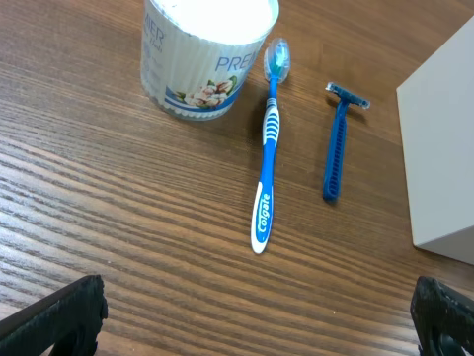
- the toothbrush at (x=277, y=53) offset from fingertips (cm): right by 1.5, up by 4.8 and forward by 22.1
